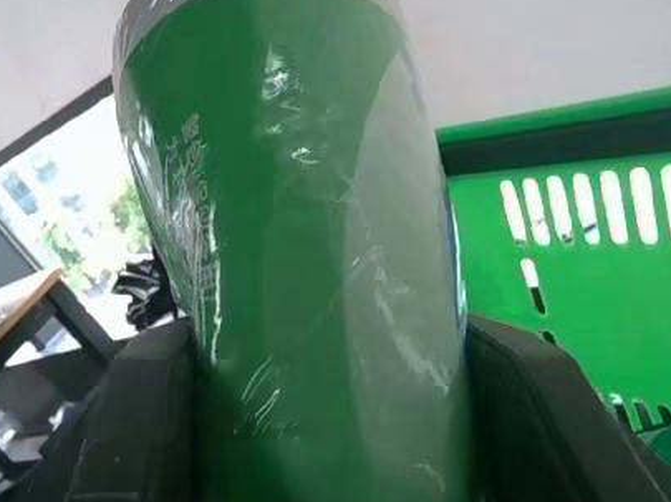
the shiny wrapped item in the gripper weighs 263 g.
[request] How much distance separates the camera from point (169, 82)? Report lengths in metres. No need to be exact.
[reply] 0.09
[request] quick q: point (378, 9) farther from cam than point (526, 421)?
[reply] yes
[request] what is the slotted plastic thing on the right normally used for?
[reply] holding or carrying things
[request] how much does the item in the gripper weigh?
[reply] 263 g
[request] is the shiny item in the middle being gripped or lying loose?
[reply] gripped between the jaws
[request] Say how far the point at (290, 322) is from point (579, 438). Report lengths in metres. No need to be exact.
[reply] 0.03
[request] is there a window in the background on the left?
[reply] yes, there's a bright window on the left.
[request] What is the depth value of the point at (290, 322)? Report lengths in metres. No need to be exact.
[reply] 0.07
